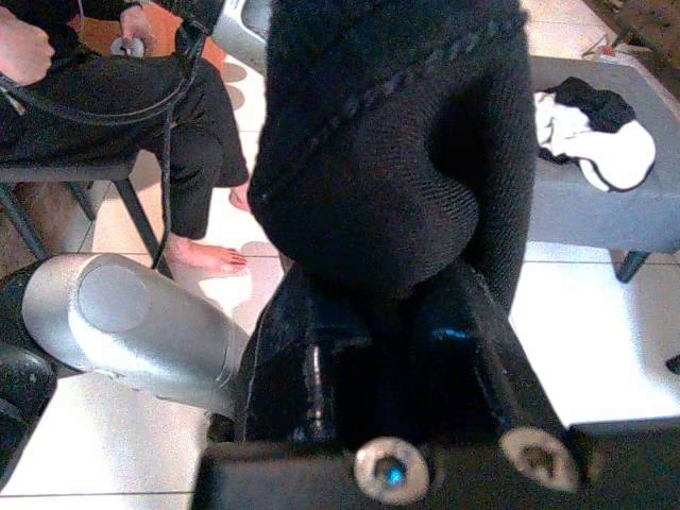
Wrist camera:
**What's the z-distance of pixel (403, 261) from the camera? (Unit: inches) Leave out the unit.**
2.4

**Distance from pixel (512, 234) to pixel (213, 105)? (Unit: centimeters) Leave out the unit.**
90.4

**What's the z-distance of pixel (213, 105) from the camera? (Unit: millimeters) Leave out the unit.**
874

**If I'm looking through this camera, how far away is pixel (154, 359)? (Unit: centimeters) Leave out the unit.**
31.6

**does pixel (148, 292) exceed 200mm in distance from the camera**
Yes.

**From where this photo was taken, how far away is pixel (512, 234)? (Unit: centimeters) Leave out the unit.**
7.2

